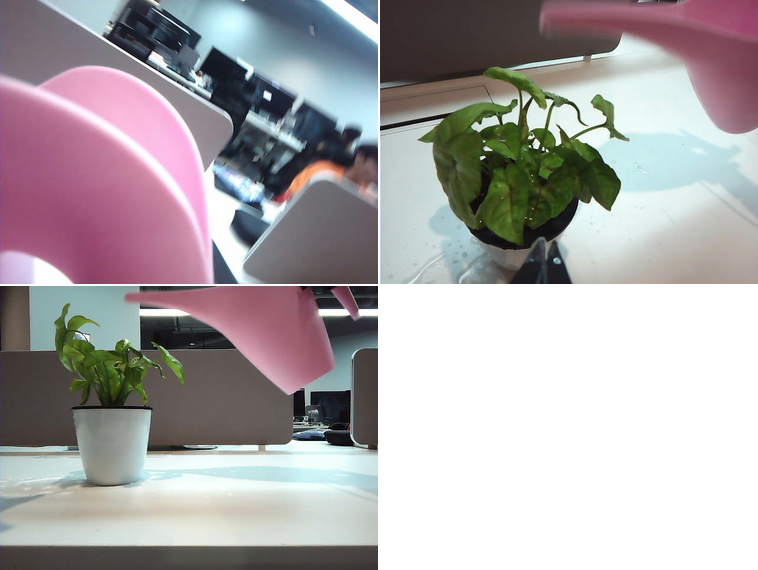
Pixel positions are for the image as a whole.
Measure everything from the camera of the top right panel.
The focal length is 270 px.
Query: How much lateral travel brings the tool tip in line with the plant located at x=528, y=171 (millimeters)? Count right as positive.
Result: -30
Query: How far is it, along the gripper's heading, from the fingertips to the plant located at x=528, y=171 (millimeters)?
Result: 120
